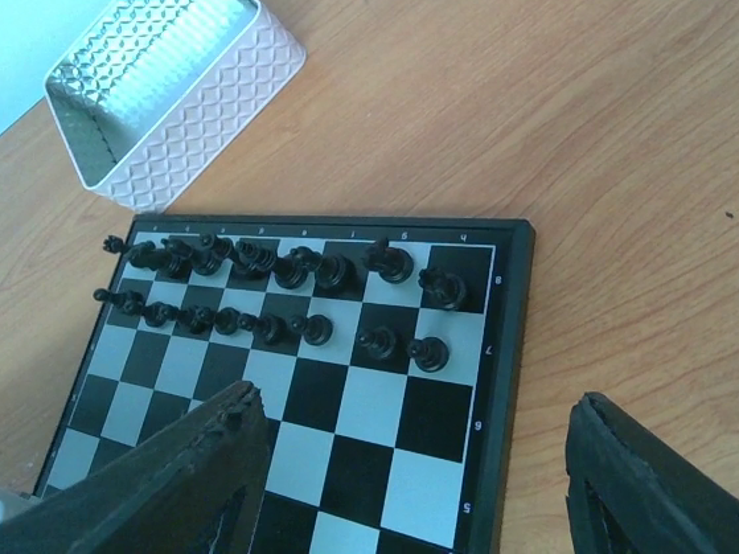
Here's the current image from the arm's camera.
1. Before grasping the board at x=390, y=451, what lateral and vertical alignment move is needed? Give it in millimetres. Answer in JSON. Use signs: + is right and up.
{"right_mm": -13, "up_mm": -116}
2. In this wrist-cam shot, is the black chessmen at x=384, y=259 on the left or the right side of the fingers? Answer in JSON.
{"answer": "left"}
3. How far forward until the jaws are level with the board at x=390, y=451? Give it in millimetres. Answer in JSON.
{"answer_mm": 86}
4. Still short of the black chessmen at x=384, y=259 after the jaws advance 200 mm straight ahead? Answer in JSON.
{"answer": false}
